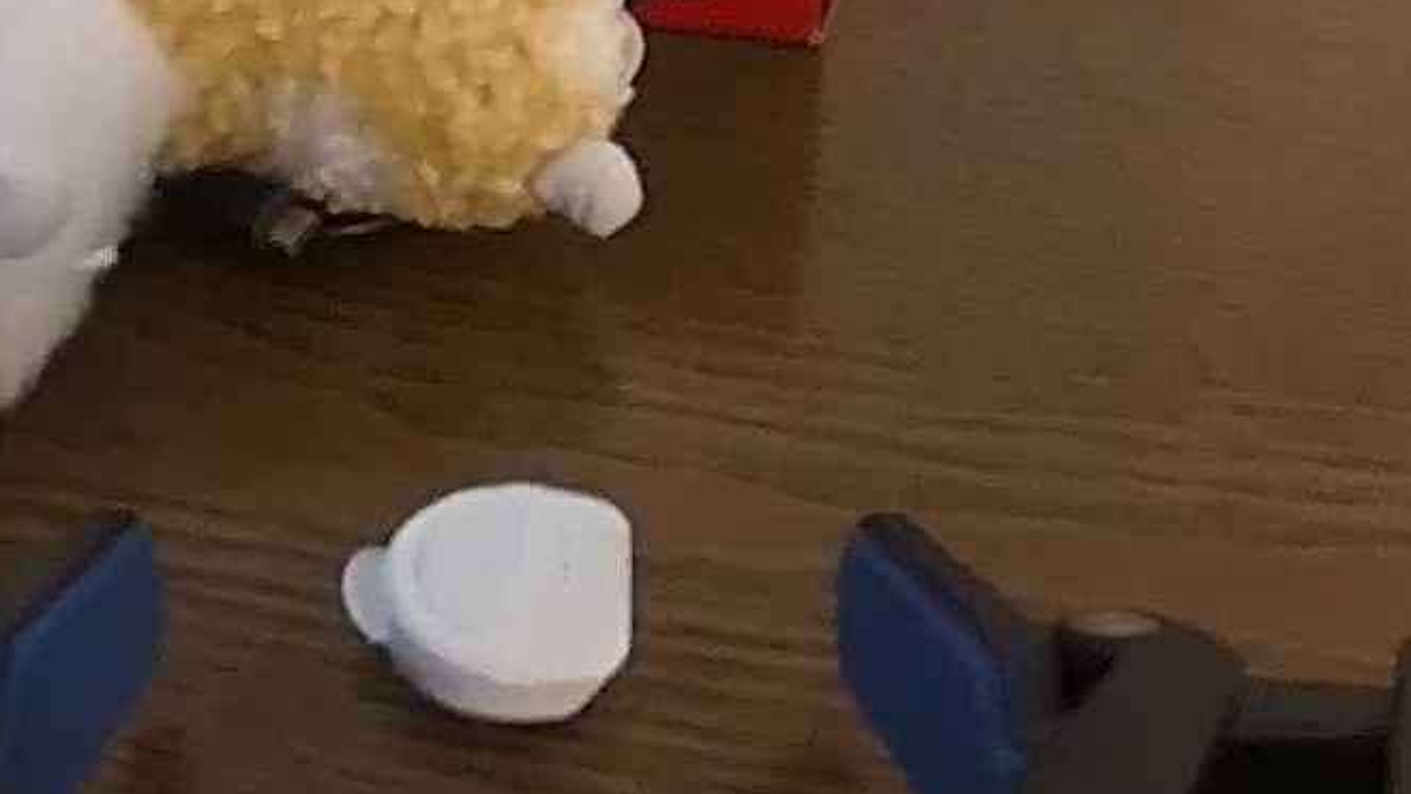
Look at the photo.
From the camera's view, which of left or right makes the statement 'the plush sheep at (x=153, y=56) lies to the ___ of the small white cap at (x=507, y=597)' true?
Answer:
Left
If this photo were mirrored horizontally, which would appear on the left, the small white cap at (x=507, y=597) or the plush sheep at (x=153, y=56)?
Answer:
The small white cap
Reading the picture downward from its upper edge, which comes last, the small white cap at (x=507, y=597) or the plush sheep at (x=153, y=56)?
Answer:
The small white cap
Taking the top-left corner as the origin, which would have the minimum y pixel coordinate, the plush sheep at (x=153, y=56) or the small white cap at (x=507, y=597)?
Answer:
The plush sheep
